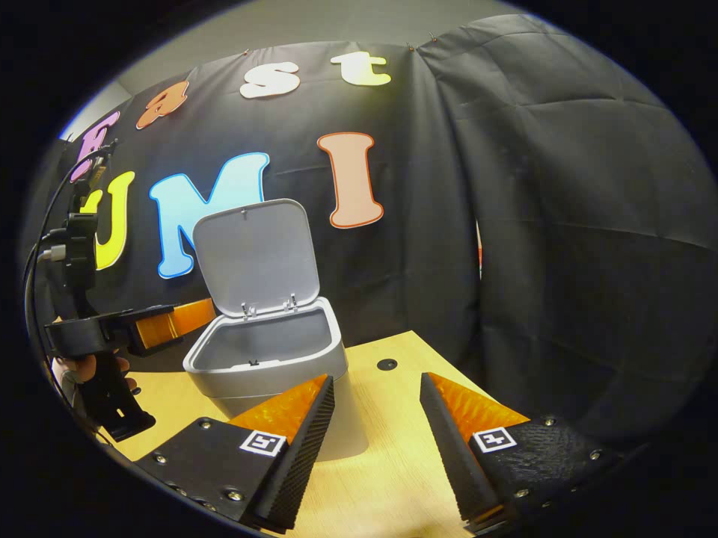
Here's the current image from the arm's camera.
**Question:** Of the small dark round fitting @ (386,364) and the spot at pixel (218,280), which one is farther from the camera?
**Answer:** The small dark round fitting @ (386,364), I'd say.

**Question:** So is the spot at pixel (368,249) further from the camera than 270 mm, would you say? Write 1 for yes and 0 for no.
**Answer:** 1

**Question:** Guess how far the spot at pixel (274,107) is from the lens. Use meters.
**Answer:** Approximately 0.500 m.

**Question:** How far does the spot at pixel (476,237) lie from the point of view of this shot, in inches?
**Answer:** Around 23.9 in.

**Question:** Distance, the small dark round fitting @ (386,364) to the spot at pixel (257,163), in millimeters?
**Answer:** Around 661 mm.

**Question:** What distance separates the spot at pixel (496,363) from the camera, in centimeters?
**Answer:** Looks like 57.1 cm.

